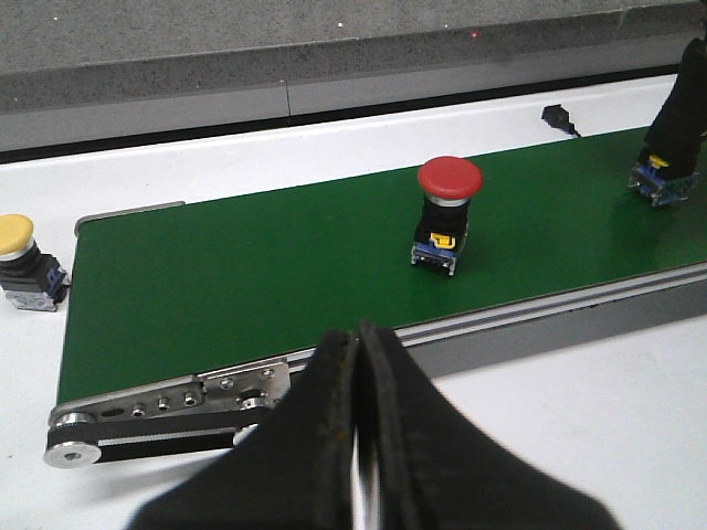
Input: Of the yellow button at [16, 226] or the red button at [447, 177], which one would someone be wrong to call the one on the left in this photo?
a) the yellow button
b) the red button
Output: b) the red button
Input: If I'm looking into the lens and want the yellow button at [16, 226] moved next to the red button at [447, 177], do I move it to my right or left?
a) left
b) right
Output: a) left
